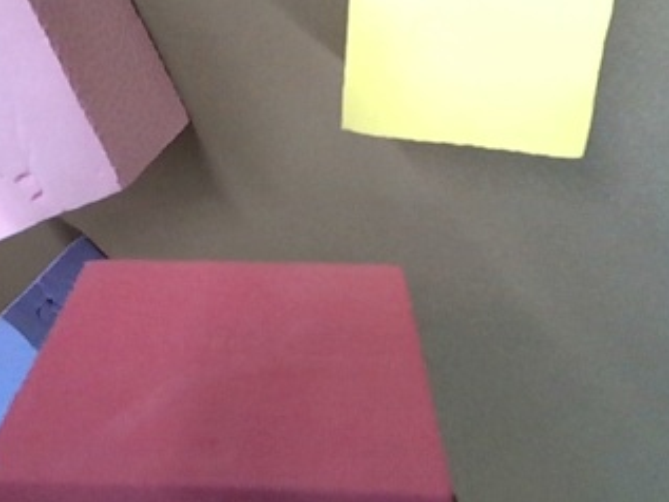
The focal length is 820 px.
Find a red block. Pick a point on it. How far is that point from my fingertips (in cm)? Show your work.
Where the fingertips would meet: at (240, 484), depth ~ 16.4 cm
Red block: at (216, 441), depth ~ 11.0 cm
Forward = object depth - fingertip depth = 11.0 - 16.4 = -5.4 cm
Right of the fingertips ~ 0.0 cm
Down from the fingertips ~ -2.6 cm
Straight-line distance = sqrt(forward**2 + right**2 + down**2) = sqrt((-5.4)**2 + 0.0**2 + (-2.6)**2) = 6.0 cm
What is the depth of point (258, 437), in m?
0.111
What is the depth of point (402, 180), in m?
0.265
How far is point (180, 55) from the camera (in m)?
0.263
